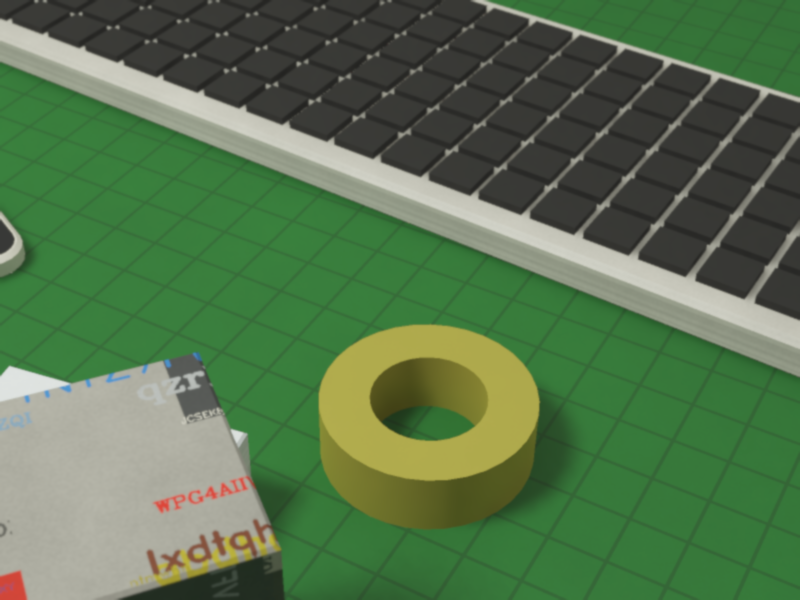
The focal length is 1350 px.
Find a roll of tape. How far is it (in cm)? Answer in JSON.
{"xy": [419, 468], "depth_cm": 34.4}
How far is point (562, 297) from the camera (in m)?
0.425
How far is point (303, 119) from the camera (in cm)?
47.0
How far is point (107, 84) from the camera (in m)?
0.498
